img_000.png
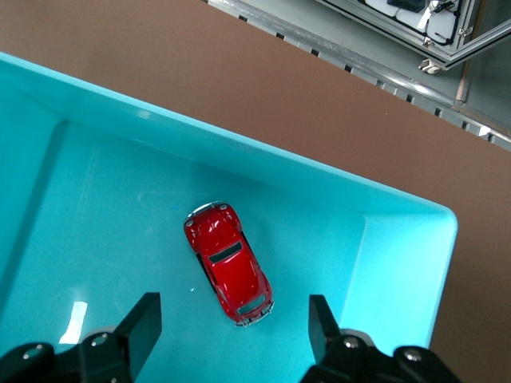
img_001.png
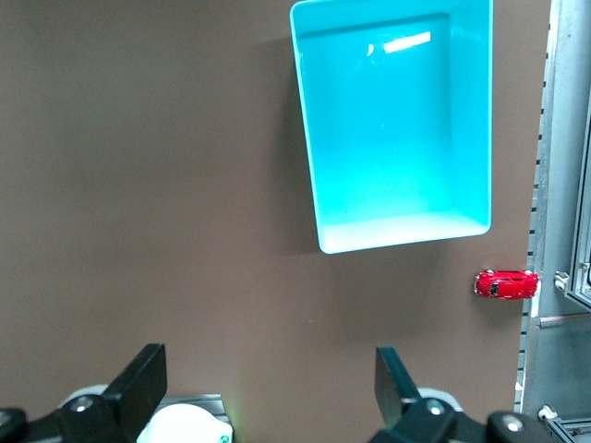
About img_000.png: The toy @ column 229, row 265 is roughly 4 centimeters across.
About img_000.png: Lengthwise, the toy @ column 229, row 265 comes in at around 11 centimeters.
